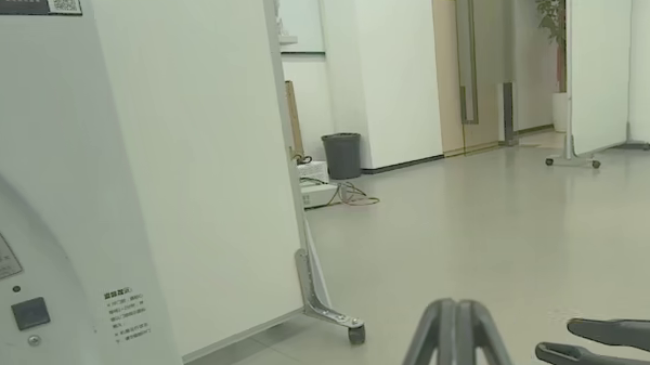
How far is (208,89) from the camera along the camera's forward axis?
1.218 metres

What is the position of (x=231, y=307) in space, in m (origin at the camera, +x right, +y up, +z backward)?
(-0.208, -0.284, -1.262)

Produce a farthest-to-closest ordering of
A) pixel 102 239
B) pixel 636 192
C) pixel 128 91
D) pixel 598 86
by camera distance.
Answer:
pixel 598 86 → pixel 636 192 → pixel 128 91 → pixel 102 239

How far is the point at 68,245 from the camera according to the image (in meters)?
0.440

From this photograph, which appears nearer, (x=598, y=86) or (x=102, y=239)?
(x=102, y=239)

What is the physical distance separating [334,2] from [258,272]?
259.0 centimetres

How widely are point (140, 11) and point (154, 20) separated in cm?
2.8

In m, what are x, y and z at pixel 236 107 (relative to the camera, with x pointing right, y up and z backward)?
(-0.181, 0.157, -1.254)

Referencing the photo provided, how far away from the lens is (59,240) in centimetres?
43.8

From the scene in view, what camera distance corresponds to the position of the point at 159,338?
482 millimetres

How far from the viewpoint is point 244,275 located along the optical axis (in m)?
1.280

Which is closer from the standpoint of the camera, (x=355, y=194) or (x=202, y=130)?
(x=202, y=130)

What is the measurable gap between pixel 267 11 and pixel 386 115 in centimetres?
243.4

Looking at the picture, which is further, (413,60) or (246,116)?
(413,60)

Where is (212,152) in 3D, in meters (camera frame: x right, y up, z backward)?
(-0.228, 0.060, -1.230)

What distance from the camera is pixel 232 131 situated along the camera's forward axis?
125.1 cm

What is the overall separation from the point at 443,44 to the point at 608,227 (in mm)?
2154

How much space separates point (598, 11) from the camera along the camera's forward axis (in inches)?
129.93

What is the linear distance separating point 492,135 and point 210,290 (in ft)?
11.236

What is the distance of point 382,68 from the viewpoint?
3582mm

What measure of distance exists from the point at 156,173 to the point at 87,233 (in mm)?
735

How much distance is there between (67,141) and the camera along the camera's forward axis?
1.419 feet

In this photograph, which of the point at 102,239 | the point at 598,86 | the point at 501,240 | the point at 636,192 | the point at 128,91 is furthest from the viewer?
the point at 598,86
